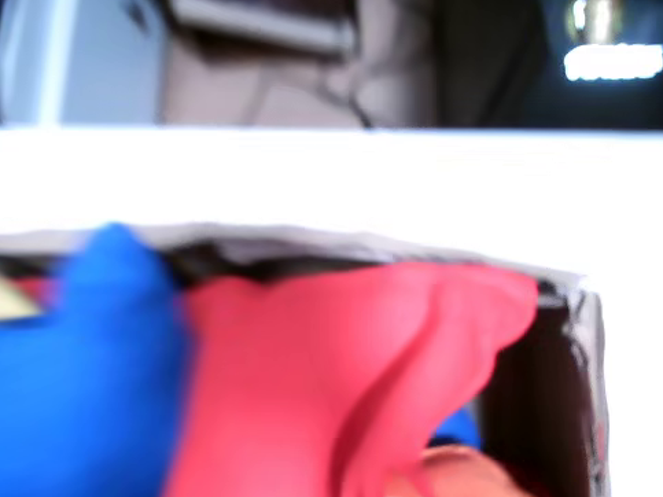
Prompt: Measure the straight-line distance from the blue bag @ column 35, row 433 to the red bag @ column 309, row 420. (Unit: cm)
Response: 6 centimeters

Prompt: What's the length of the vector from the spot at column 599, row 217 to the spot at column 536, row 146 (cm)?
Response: 4 centimeters

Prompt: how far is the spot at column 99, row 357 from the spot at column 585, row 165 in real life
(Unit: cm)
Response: 18 centimeters

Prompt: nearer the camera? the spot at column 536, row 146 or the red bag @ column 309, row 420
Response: The red bag @ column 309, row 420

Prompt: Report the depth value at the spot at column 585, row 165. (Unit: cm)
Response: 19 centimeters

